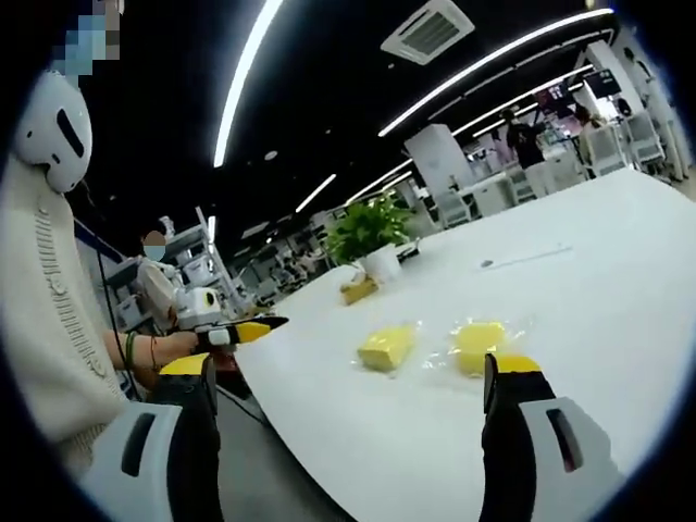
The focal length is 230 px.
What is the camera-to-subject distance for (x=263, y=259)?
562.2 cm

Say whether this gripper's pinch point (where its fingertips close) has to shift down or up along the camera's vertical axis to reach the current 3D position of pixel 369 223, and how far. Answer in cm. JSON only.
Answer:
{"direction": "up", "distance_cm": 18.2}

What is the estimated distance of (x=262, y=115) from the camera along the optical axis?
7.942 feet

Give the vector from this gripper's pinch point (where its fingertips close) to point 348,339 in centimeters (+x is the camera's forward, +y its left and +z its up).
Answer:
(43.0, 1.4, -15.4)

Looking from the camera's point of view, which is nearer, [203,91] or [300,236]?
[203,91]

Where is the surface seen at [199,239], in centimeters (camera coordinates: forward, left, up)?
(228.0, 176.4, 20.7)

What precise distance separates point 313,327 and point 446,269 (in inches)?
19.40

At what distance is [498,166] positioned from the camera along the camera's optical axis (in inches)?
164.89

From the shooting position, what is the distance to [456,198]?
3.140 meters

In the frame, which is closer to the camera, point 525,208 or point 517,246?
point 517,246

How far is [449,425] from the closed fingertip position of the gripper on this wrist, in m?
0.176

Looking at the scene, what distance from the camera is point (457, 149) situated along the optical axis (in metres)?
4.773

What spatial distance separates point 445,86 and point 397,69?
111.1cm

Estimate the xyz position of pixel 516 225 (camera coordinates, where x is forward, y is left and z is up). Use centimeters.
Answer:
(65.3, -58.8, 11.2)

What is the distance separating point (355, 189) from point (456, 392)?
216.57 inches

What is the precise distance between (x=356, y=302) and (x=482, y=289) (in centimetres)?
48.1

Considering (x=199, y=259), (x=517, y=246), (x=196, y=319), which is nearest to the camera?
(x=196, y=319)

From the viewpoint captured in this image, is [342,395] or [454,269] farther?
[454,269]

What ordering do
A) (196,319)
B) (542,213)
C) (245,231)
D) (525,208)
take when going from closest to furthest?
(196,319)
(542,213)
(525,208)
(245,231)

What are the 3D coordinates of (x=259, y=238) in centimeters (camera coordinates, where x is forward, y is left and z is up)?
(565.6, 235.6, 48.7)

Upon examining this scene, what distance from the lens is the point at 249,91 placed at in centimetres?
187.3

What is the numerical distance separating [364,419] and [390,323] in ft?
0.936

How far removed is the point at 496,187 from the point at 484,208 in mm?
351

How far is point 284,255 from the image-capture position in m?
5.541

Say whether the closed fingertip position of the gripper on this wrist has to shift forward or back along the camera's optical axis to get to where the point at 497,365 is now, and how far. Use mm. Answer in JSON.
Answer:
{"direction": "back", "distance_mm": 46}

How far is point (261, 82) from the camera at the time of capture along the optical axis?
181.7 centimetres

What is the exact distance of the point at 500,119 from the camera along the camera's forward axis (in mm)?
4168
